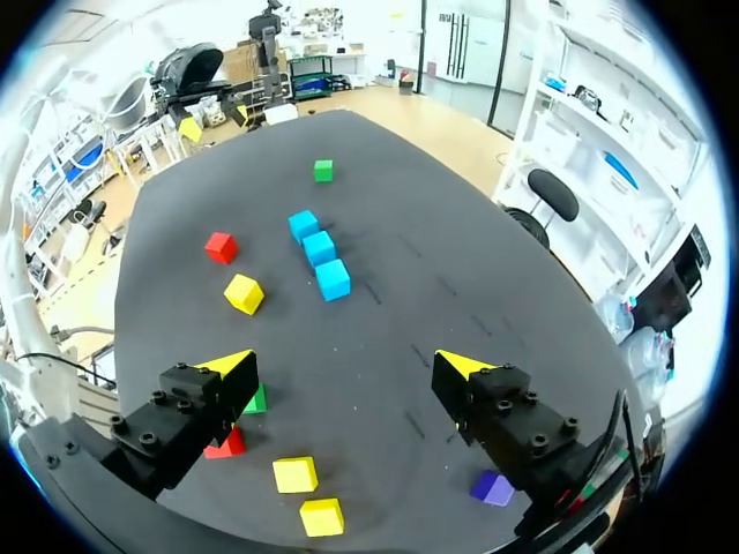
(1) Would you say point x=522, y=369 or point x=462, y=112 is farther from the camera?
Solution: point x=462, y=112
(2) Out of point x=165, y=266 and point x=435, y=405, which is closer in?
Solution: point x=435, y=405
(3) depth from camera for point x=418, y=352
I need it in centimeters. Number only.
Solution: 23.5
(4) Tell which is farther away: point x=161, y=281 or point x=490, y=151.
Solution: point x=490, y=151
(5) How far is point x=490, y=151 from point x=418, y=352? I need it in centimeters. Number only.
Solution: 274.4
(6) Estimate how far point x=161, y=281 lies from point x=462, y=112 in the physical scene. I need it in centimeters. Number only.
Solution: 415.5
